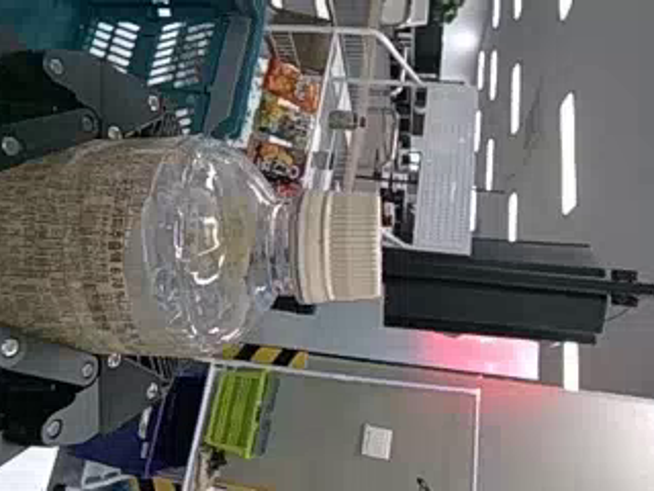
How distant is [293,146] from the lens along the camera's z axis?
5.510 feet

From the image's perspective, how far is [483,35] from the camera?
29.485 feet

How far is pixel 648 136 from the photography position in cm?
292.3

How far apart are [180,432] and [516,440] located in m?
1.438

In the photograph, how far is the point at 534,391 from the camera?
1.954 meters

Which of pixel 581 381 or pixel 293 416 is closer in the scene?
pixel 293 416

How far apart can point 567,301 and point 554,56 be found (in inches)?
203.43

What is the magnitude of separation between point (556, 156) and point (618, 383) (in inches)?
110.86

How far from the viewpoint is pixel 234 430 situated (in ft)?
5.946

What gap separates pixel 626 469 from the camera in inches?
70.35

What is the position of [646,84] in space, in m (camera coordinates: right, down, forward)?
(2.316, -1.162, 3.052)

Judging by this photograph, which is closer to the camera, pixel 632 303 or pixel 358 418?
pixel 632 303

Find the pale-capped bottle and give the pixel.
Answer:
(66,246)

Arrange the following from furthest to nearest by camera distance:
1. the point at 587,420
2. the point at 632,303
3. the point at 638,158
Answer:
1. the point at 638,158
2. the point at 587,420
3. the point at 632,303

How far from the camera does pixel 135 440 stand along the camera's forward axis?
1.630 m

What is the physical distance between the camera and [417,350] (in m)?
2.102

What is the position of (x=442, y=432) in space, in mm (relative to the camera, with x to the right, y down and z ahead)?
(522, 845, 1971)

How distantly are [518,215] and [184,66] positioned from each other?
6111 mm
